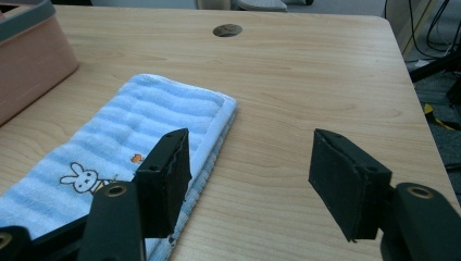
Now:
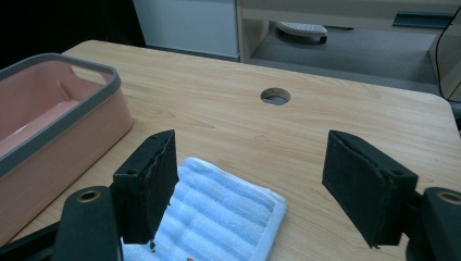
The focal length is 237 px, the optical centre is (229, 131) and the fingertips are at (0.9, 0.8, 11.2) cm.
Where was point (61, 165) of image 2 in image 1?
out of view
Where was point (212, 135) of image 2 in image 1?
[164, 65]
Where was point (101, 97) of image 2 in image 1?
[31, 20]
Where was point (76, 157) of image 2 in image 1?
[10, 87]
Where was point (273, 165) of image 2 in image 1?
[225, 81]
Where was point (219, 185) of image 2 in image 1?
[167, 93]
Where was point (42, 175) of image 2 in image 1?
out of view
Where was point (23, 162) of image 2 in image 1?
out of view
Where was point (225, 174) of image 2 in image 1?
[174, 83]
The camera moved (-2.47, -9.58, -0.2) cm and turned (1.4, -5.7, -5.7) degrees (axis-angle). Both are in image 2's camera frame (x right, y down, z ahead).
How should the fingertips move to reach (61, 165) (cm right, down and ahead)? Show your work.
In image 1: out of view, so can't triangulate
Depth ≈ 27.0 cm
Right of the camera ≈ -19.4 cm
Down from the camera ≈ 4.0 cm
Offset = (right, down, depth) − fingertips = (-19.4, 4.0, 27.0) − (0.9, 0.8, 11.2) = (-20.3, 3.2, 15.8) cm
Between the fingers? no
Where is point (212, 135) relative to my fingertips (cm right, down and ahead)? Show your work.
In image 1: (164, 65)
Lens distortion: small
Corrected for the turn = (164, 65) rotated by (-1.4, 5.7, 5.7) degrees = (195, 68)
Parallax in y = 68 − 135 = -67 px
Pixels from centre = 68 − 131 = -63 px
Depth = (focal length × move down − pixels from centre × move ahead) ÷ parallax = (237 × (-9.58) − (-63) × (-0.2)) ÷ (-67) = (-2270.46 − 12.6) ÷ (-67) = -2283.06 ÷ (-67) = 34.1 cm
Right of the camera = (x − centre x) × depth ÷ focal length = (212 − 229) × 34.1 ÷ 237 = -2.4 cm
Down from the camera = (y − centre y) × depth ÷ focal length = (135 − 131) × 34.1 ÷ 237 = 0.6 cm
Offset = (right, down, depth) − fingertips = (-2.4, 0.6, 34.1) − (0.9, 0.8, 11.2) = (-3.3, -0.2, 22.9) cm
Between the fingers? no
